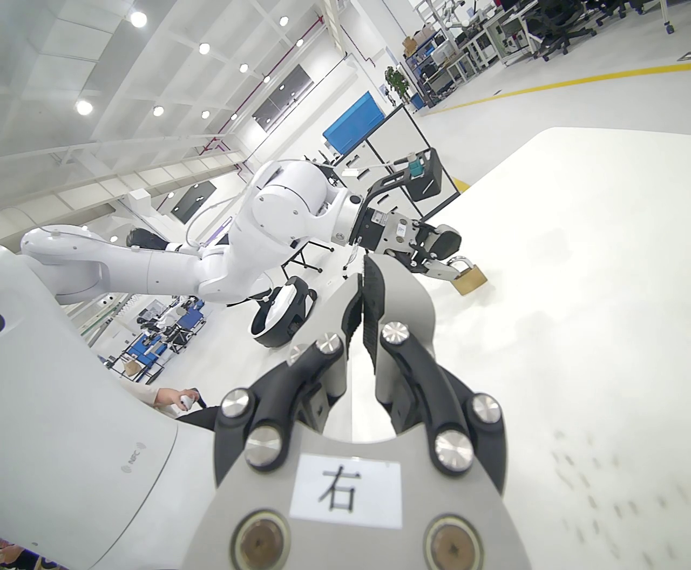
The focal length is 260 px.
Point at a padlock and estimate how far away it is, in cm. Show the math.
Pixel: (471, 278)
Endpoints: (451, 282), (475, 265)
Apparent size = √((475 − 451)² + (282 − 265)²) = 29 px
Physical size ≈ 4.1 cm
Distance from the camera = focal length × physical size / apparent size = 260 × 4.1 / 29 = 36.8 cm
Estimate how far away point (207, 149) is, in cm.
668.1
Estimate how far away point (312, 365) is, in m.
0.09
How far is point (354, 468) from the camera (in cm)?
6.5
